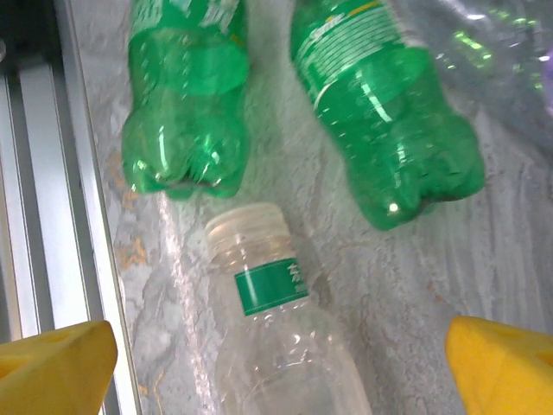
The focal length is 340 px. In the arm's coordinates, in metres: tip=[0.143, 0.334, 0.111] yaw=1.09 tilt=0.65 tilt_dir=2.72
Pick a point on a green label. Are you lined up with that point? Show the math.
Green label: pixel (271, 286)
Where the gripper would land if lowered straight down: (286, 315)
Error right in the image ≈ -0.006 m
Error up in the image ≈ 0.013 m
Image right, in the arm's axes = (cos(yaw), sin(yaw)) = (cos(1.09), sin(1.09)) = (0.462, 0.887)
Image up, in the arm's axes = (-sin(yaw), cos(yaw)) = (-0.887, 0.462)
Move = error right × image right + error up × image up = -0.006 × (0.462, 0.887) + 0.013 × (-0.887, 0.462) = (-0.014, 0.001) m
New position = tip + move = (0.143, 0.334) + (-0.014, 0.001) = (0.129, 0.335) m
Length of the move = √((-0.014)² + 0.001²) = 0.014 m
Lined up (within 0.02 m)? 0.014 < 0.02, so yes
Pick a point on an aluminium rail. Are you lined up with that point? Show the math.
Aluminium rail: pixel (34, 174)
Where the gripper would land if lowered straight down: (286, 315)
Error right in the image ≈ -0.151 m
Error up in the image ≈ 0.080 m
Image right, in the arm's axes = (cos(yaw), sin(yaw)) = (cos(1.09), sin(1.09)) = (0.462, 0.887)
Image up, in the arm's axes = (-sin(yaw), cos(yaw)) = (-0.887, 0.462)
Move = error right × image right + error up × image up = -0.151 × (0.462, 0.887) + 0.080 × (-0.887, 0.462) = (-0.141, -0.097) m
New position = tip + move = (0.143, 0.334) + (-0.141, -0.097) = (0.002, 0.237) m
Length of the move = √((-0.141)² + (-0.097)²) = 0.171 m
Lined up (within 0.02 m)? 0.171 ≥ 0.02, so no
